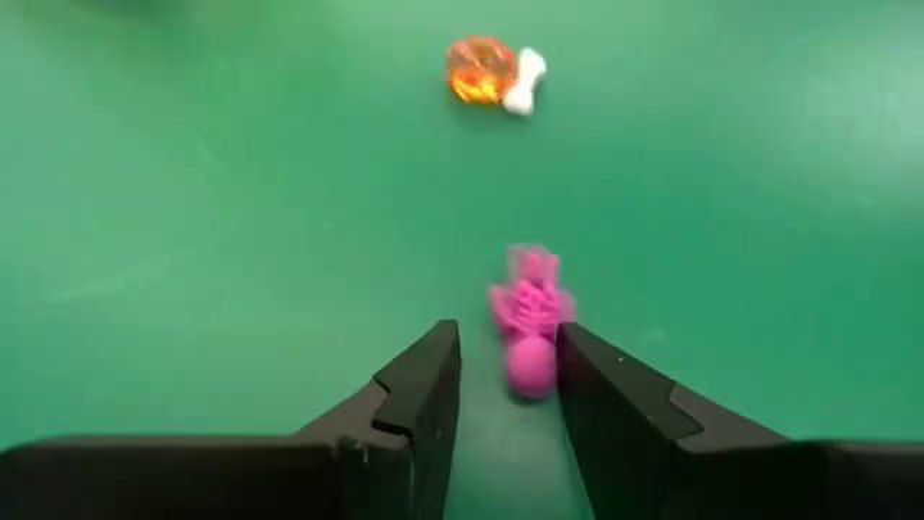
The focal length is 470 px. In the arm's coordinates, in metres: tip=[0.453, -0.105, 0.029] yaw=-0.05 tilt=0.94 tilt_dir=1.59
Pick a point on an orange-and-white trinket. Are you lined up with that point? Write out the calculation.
Orange-and-white trinket: at (490, 70)
Going straight down, the gripper lands at: (513, 344)
Offset right in the picture ≈ -0.003 m
Offset up in the picture ≈ 0.090 m
Picture right, in the arm's axes = (cos(yaw), sin(yaw)) = (cos(-0.05), sin(-0.05)) = (0.999, -0.050)
Picture up, in the arm's axes = (-sin(yaw), cos(yaw)) = (0.050, 0.999)
Move = offset right × picture right + offset up × picture up = -0.003 × (0.999, -0.050) + 0.090 × (0.050, 0.999) = (0.002, 0.090) m
New position = tip + move = (0.453, -0.105) + (0.002, 0.090) = (0.455, -0.015) m
Distance to move = √(0.002² + 0.090²) = 0.090 m
Lined up (within 0.02 m)? 0.090 ≥ 0.02, so no
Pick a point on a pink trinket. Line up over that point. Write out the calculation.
Pink trinket: at (527, 335)
Going straight down, the gripper lands at: (513, 344)
Offset right in the picture ≈ 0.004 m
Offset up in the picture ≈ 0.002 m
Picture right, in the arm's axes = (cos(yaw), sin(yaw)) = (cos(-0.05), sin(-0.05)) = (0.999, -0.050)
Picture up, in the arm's axes = (-sin(yaw), cos(yaw)) = (0.050, 0.999)
Move = offset right × picture right + offset up × picture up = 0.004 × (0.999, -0.050) + 0.002 × (0.050, 0.999) = (0.004, 0.002) m
New position = tip + move = (0.453, -0.105) + (0.004, 0.002) = (0.457, -0.103) m
Distance to move = √(0.004² + 0.002²) = 0.004 m
Lined up before moving (within 0.02 m)? 0.004 < 0.02, so yes
